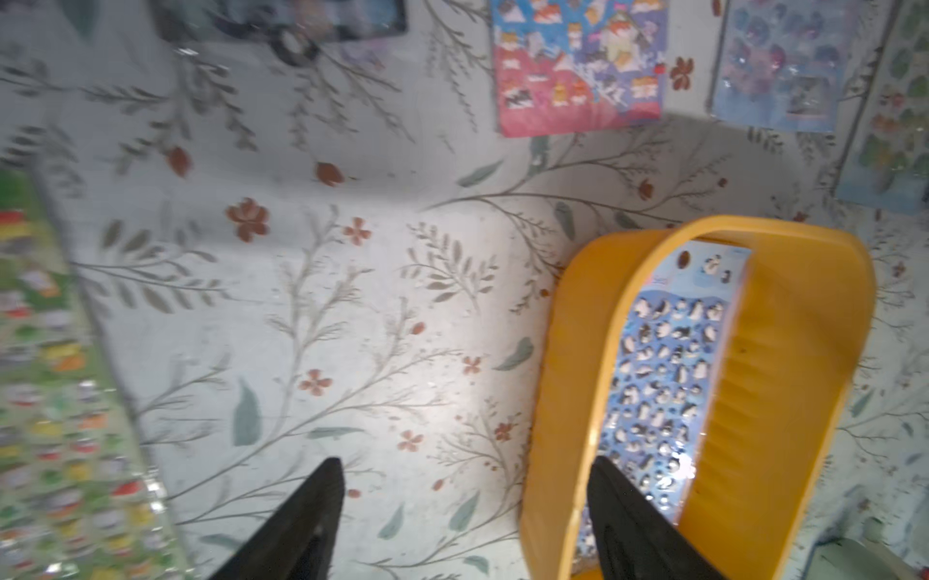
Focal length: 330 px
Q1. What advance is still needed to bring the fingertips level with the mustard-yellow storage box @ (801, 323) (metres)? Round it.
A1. 0.10 metres

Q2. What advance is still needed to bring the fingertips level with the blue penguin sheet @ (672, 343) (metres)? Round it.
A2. 0.10 metres

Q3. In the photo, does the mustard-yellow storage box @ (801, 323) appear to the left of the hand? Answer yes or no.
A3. no

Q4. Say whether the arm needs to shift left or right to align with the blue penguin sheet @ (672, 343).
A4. right

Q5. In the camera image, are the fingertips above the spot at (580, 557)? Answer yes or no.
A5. yes

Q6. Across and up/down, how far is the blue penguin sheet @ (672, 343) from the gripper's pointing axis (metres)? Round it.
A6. right: 0.13 metres / down: 0.03 metres

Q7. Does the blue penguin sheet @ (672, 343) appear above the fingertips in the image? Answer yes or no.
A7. yes

